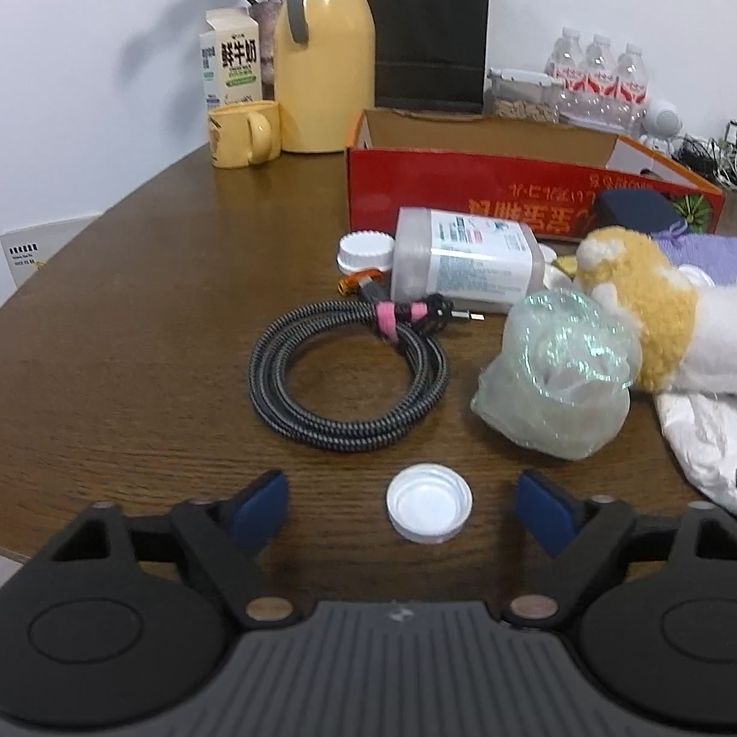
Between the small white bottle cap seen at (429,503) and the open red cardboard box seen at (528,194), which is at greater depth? The open red cardboard box.
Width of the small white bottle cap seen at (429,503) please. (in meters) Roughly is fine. It's about 0.03m across.
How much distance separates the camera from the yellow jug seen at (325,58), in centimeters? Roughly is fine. It's roughly 47cm from the lens.
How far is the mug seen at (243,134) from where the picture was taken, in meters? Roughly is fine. The camera is 0.48m from the mug seen at (243,134).
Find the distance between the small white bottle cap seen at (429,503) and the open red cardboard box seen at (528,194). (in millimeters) They're about 247mm apart.
